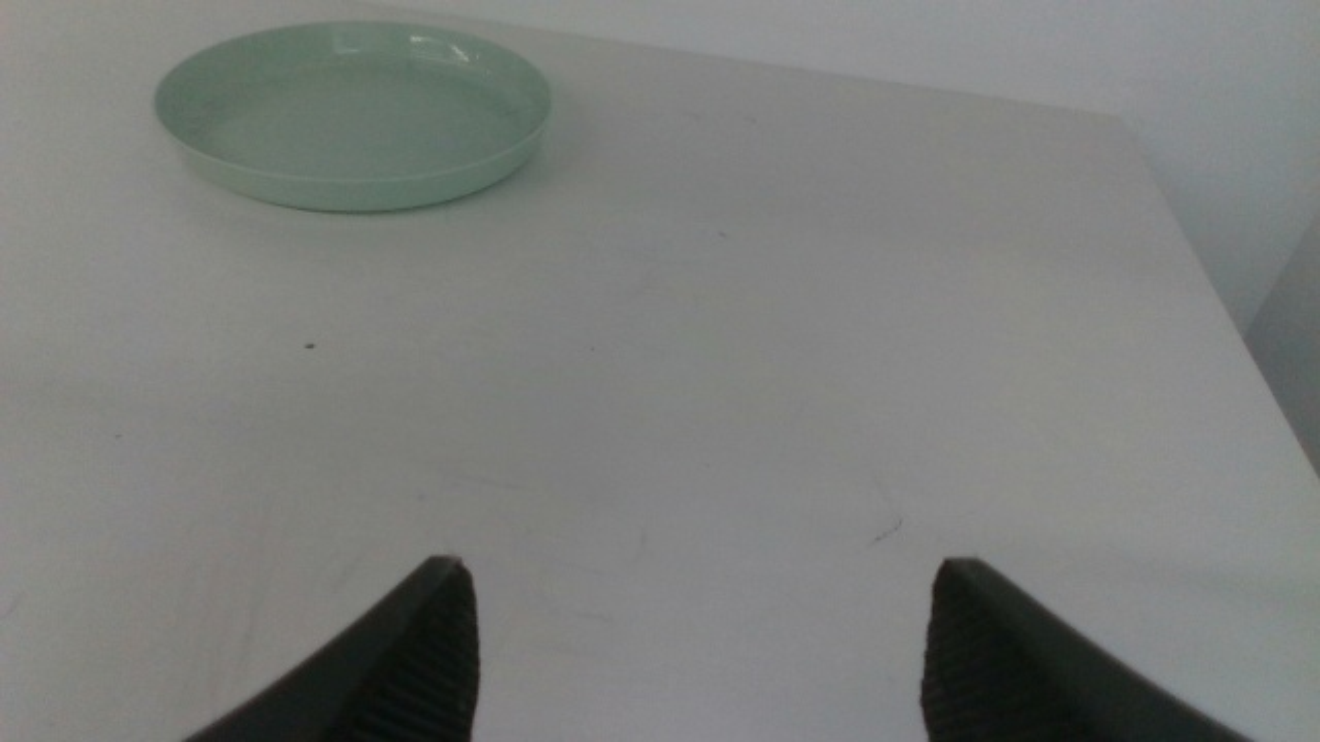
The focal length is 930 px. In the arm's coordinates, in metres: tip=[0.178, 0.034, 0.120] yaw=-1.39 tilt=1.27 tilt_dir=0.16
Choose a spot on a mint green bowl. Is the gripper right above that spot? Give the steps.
Mint green bowl: at (353, 114)
Going straight down, the gripper lands: below the image
Error right in the image ≈ -0.157 m
Error up in the image ≈ 0.385 m
Image right, in the arm's axes = (cos(yaw), sin(yaw)) = (cos(-1.39), sin(-1.39)) = (0.180, -0.984)
Image up, in the arm's axes = (-sin(yaw), cos(yaw)) = (0.984, 0.180)
Move = error right × image right + error up × image up = -0.157 × (0.180, -0.984) + 0.385 × (0.984, 0.180) = (0.351, 0.224) m
New position = tip + move = (0.178, 0.034) + (0.351, 0.224) = (0.529, 0.258) m
Length of the move = √(0.351² + 0.224²) = 0.416 m
Lined up (within 0.02 m)? 0.416 ≥ 0.02, so no
